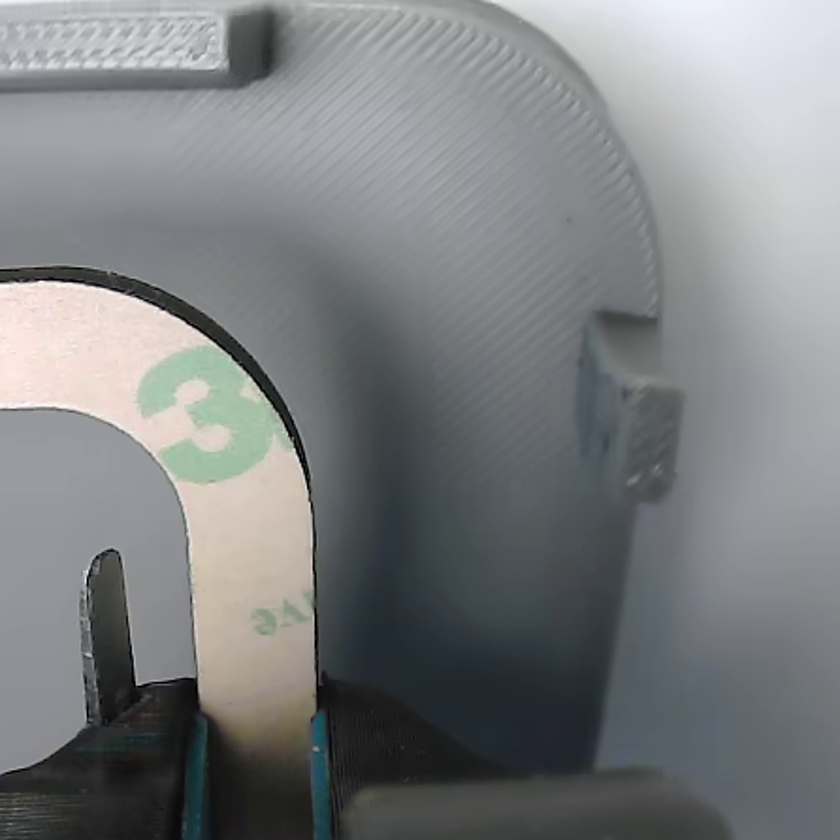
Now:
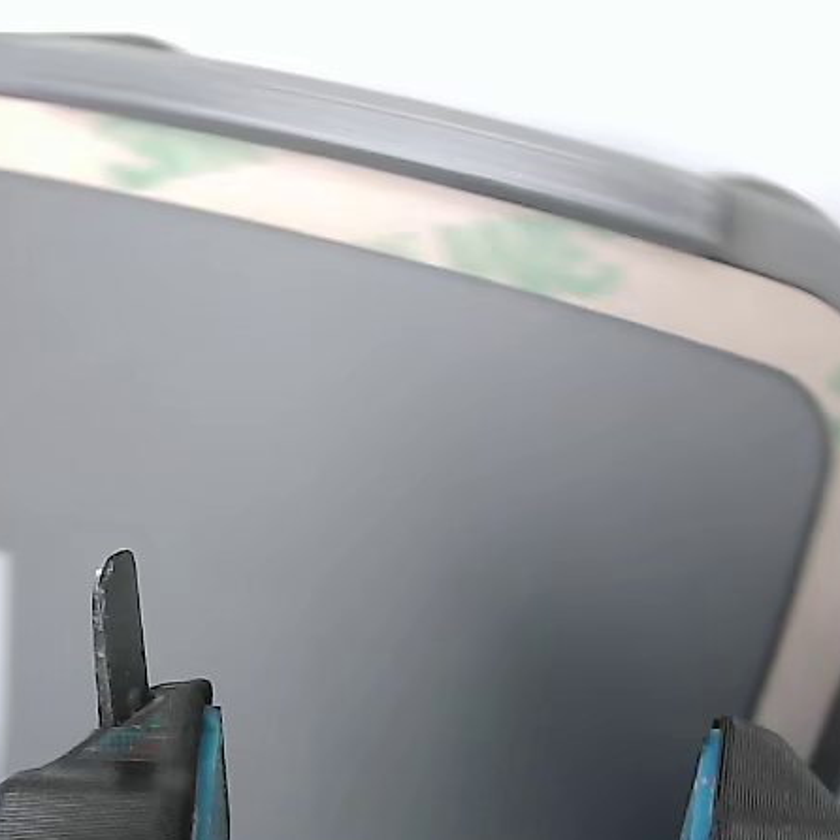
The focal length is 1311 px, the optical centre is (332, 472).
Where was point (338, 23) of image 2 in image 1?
out of view
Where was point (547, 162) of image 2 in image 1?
out of view
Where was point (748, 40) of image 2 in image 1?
out of view
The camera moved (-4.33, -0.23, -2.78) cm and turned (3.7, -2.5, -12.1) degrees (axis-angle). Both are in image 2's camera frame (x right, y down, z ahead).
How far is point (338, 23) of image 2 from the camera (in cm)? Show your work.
Match in image 1: out of view, so can't triangulate
Depth by eye ≈ 20.8 cm
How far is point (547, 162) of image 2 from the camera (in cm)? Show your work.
Match in image 1: out of view, so can't triangulate
Depth by eye ≈ 14.3 cm
